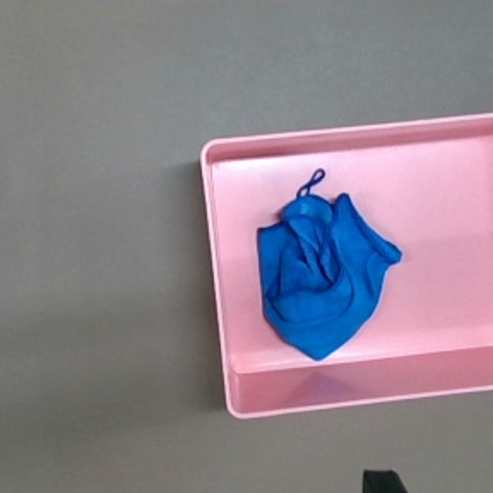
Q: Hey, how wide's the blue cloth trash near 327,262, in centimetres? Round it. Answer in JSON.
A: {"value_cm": 13}
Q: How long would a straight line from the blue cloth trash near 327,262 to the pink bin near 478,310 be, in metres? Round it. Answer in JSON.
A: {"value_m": 0.17}
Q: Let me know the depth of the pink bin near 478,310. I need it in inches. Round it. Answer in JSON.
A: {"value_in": 26}
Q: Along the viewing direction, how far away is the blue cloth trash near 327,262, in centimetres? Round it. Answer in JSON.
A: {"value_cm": 63}
